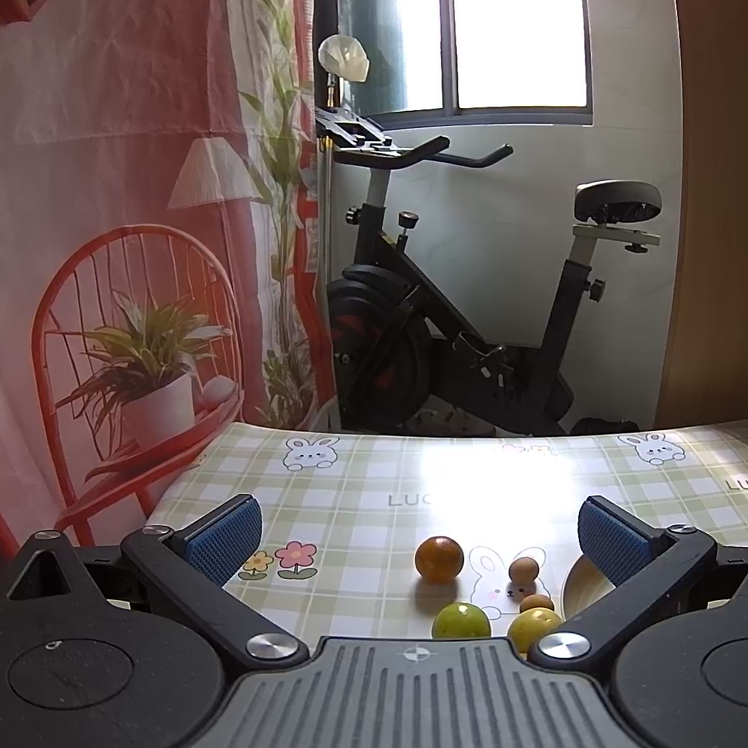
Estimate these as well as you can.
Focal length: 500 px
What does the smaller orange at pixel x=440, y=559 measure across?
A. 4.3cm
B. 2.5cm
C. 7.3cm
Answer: A
